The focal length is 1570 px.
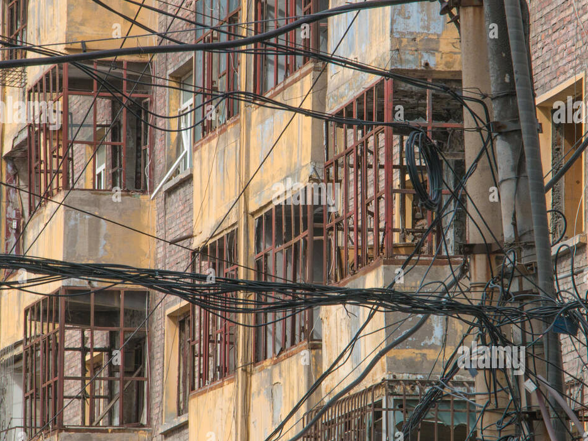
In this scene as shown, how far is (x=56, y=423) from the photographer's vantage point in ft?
75.8

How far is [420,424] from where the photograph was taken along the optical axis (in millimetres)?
15143

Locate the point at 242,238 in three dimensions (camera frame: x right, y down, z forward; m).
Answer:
(-0.67, 0.23, 20.26)

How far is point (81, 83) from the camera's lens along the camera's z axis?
25282 mm

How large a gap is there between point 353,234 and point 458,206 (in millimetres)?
3178

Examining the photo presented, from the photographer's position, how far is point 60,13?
79.1 ft

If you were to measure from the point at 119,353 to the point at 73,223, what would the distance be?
2324 mm

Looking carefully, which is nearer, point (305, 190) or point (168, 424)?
point (305, 190)

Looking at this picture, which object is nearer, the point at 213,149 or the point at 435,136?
the point at 435,136

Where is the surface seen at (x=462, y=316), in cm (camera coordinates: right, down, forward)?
(167, 95, 1554)

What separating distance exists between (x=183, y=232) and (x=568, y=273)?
30.5 ft

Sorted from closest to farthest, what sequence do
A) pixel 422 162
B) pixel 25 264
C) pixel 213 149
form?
pixel 25 264 → pixel 422 162 → pixel 213 149

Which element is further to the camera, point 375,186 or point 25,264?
point 375,186

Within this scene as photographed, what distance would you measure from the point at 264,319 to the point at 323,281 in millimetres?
1088

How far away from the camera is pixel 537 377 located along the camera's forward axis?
10493mm

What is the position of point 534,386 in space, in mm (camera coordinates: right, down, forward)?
(1622, 1114, 10524)

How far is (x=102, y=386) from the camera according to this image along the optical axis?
2536 cm

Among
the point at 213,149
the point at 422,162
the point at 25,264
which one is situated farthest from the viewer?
the point at 213,149

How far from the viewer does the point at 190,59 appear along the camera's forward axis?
23518mm

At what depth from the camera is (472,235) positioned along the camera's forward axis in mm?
11201

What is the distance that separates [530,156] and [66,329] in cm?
1477

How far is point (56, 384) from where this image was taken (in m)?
23.3

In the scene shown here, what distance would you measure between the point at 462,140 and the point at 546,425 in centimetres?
672
